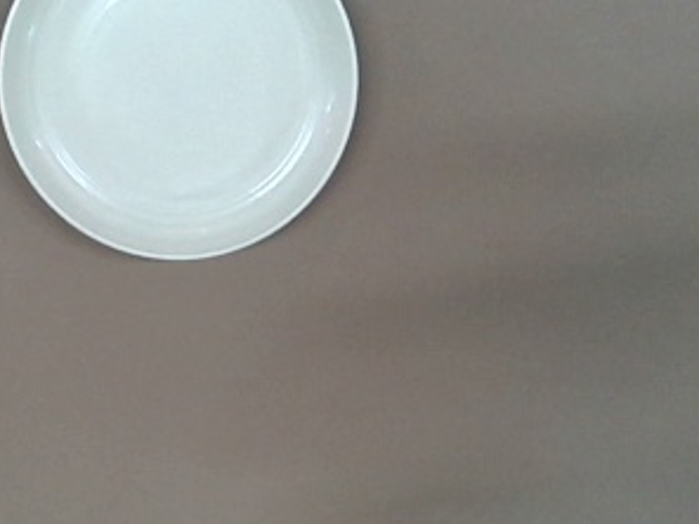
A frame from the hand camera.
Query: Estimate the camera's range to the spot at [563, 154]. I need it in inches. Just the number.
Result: 22.5
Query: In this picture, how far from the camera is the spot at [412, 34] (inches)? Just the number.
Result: 21.0
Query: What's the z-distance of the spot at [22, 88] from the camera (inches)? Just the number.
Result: 19.3
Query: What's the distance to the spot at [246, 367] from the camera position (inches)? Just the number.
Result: 22.8
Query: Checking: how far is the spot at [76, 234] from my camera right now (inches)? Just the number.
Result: 21.0
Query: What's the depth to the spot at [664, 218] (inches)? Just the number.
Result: 23.4
